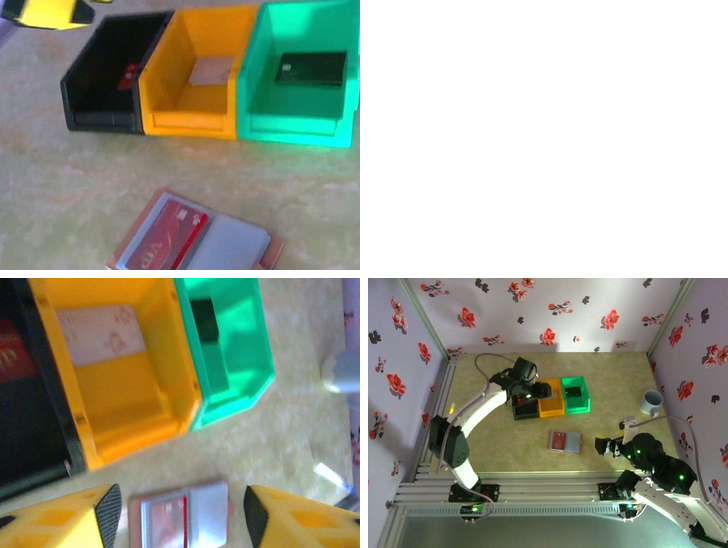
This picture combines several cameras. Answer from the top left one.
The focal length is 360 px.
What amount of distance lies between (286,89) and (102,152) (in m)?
0.257

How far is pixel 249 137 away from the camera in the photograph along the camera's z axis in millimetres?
391

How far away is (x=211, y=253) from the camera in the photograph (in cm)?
34.1

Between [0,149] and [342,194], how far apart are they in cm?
49.7

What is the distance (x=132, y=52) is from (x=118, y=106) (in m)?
0.103

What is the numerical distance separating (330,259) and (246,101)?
0.181 meters

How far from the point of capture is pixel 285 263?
12.71 inches

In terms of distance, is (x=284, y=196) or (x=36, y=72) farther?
(x=36, y=72)

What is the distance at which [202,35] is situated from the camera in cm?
52.1

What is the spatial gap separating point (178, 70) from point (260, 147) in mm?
164

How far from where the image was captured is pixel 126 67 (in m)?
0.595

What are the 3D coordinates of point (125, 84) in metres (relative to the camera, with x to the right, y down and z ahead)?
(-0.082, -0.076, 0.571)

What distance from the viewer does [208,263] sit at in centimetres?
33.6

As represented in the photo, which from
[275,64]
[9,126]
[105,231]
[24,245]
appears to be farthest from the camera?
[9,126]

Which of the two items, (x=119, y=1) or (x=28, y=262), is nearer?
(x=28, y=262)

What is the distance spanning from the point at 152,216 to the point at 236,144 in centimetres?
12.9

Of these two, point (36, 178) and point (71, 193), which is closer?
point (71, 193)

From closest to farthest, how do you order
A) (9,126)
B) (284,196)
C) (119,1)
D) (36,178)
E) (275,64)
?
(284,196) → (275,64) → (36,178) → (9,126) → (119,1)

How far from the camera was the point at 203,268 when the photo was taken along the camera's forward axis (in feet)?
1.097

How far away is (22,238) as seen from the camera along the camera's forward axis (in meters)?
0.455

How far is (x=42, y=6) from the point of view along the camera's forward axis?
0.322 m

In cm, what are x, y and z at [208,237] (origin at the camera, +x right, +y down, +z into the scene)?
(2.9, 10.2, 35.4)

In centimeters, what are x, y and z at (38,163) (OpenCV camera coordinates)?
(-19.7, 4.2, 53.1)
